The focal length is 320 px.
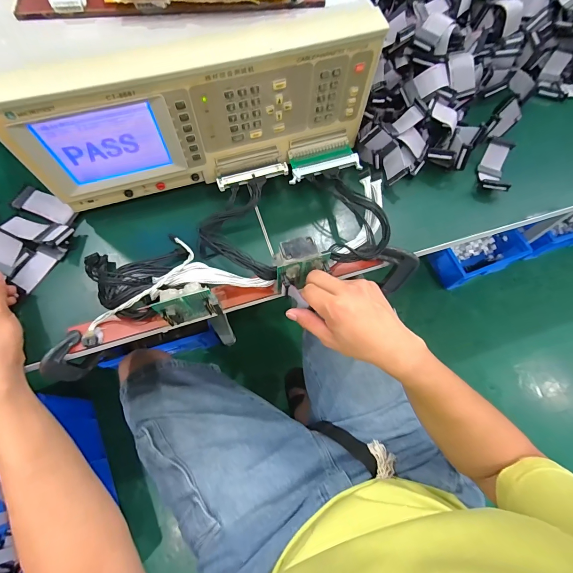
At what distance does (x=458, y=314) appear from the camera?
1222 mm

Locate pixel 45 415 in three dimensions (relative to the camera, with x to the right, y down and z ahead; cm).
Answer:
(-27.1, 14.5, 35.7)

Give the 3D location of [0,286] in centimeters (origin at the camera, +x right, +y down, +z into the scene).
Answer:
(-33.2, 0.0, 36.8)

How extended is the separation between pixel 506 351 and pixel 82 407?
4.848 feet

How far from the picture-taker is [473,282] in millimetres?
1241

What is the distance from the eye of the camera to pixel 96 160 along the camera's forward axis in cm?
38.0

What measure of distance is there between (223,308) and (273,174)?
201 millimetres

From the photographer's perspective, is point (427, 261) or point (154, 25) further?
point (427, 261)

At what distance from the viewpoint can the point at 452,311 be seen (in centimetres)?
122.3

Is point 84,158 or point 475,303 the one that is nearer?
point 84,158

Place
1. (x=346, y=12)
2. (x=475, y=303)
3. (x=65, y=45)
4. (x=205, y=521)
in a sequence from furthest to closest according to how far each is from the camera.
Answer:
(x=475, y=303), (x=205, y=521), (x=346, y=12), (x=65, y=45)

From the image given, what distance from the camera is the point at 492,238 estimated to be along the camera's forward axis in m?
1.245

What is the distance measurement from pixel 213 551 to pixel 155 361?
30.3 centimetres

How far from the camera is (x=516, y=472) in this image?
1.135 ft

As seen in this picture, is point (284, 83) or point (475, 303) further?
point (475, 303)

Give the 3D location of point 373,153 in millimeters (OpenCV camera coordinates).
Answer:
(131, -201, 477)

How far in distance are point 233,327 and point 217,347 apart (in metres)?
0.096

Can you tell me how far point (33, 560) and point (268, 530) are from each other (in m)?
0.255

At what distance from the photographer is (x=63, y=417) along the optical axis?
0.897 m

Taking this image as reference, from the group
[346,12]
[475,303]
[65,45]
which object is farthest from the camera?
[475,303]

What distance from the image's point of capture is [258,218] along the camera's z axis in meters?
0.468

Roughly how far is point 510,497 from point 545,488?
0.120 feet

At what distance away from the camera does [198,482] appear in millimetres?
456
